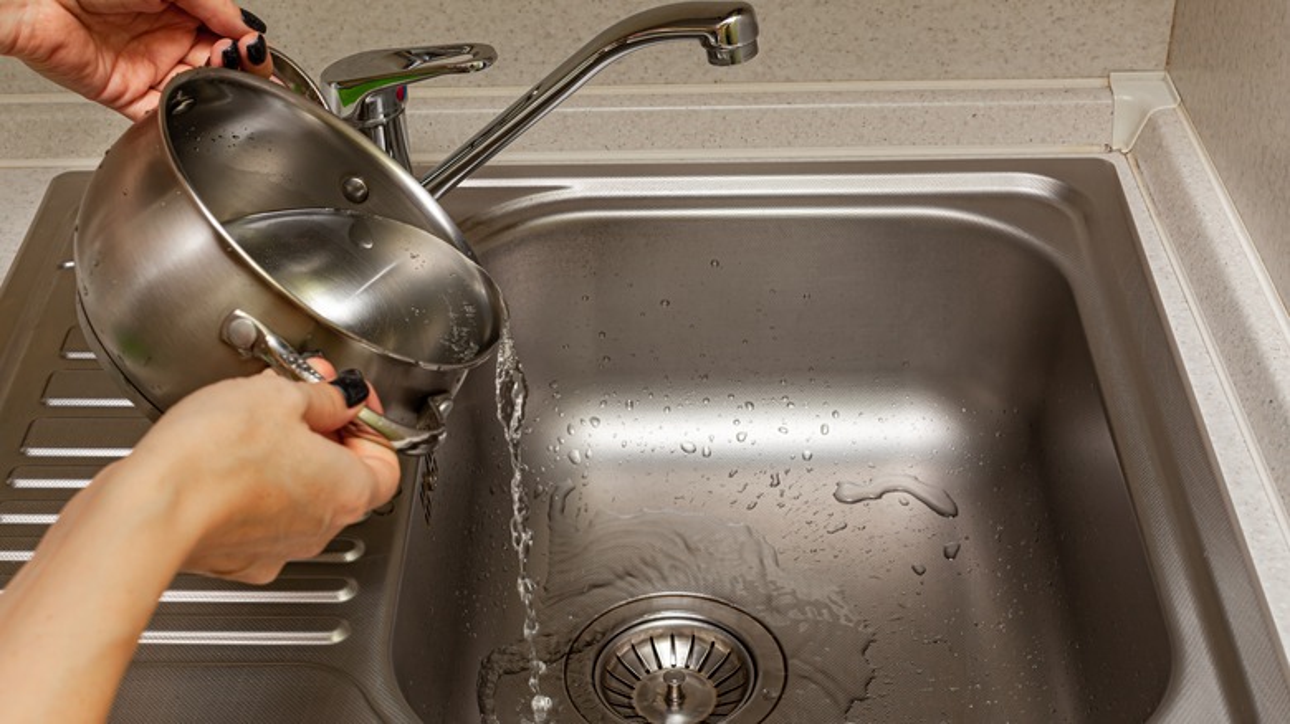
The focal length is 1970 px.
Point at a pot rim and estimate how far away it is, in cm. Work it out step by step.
Position in the image: (367, 151)
Edge pixels: (172, 78), (487, 359)
Apparent span = sqrt((487 - 172)**2 + (359 - 78)**2) = 422 px
True span ~ 20.1 cm
Distance from the camera = focal length * true span / apparent span = 1970 * 20.1 / 422 = 93.8 cm
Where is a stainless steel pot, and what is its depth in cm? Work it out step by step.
Position in the image: (217, 278)
Edge pixels: (85, 195), (498, 331)
Apparent span = sqrt((498 - 85)**2 + (331 - 195)**2) = 435 px
True span ~ 19.6 cm
Distance from the camera = focal length * true span / apparent span = 1970 * 19.6 / 435 = 88.8 cm
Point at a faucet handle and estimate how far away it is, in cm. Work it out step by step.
Position in the image: (396, 73)
Edge pixels: (323, 91), (492, 48)
Apparent span = sqrt((492 - 323)**2 + (91 - 48)**2) = 174 px
True span ~ 9.6 cm
Distance from the camera = focal length * true span / apparent span = 1970 * 9.6 / 174 = 108.7 cm
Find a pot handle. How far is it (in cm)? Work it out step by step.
Position in the image: (301, 371)
Edge pixels: (224, 321), (434, 448)
Apparent span = sqrt((434 - 224)**2 + (448 - 321)**2) = 245 px
True span ~ 10.6 cm
Distance from the camera = focal length * true span / apparent span = 1970 * 10.6 / 245 = 85.2 cm
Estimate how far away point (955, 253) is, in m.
1.25
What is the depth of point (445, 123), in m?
1.31
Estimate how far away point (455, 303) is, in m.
0.97
